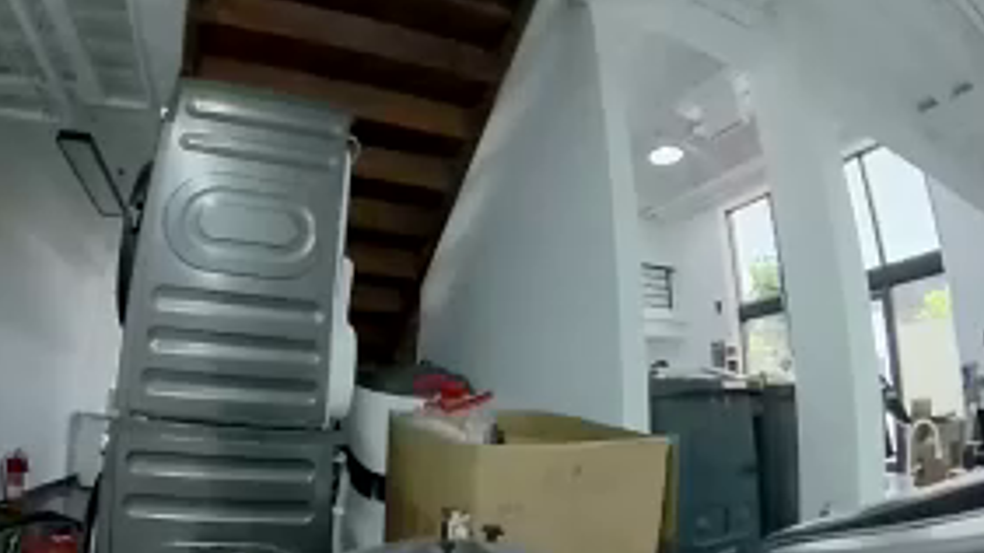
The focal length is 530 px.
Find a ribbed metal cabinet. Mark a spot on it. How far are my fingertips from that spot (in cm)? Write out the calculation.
Where the fingertips would meet: pixel (480, 523), depth ≈ 11.0 cm
Ribbed metal cabinet: pixel (218, 365), depth ≈ 111.1 cm
Forward = object depth − fingertip depth = 111.1 − 11.0 = 100.1 cm
Right of the fingertips ≈ -50.7 cm
Down from the fingertips ≈ 13.5 cm
Straight-line distance = √(forward² + right² + down²) = √(100.1² + (-50.7)² + 13.5²) = 113.0 cm
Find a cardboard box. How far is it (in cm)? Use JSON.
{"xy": [530, 484], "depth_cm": 102.6}
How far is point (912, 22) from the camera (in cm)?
189.7
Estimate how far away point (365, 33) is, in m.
1.924
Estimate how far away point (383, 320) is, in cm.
311.7
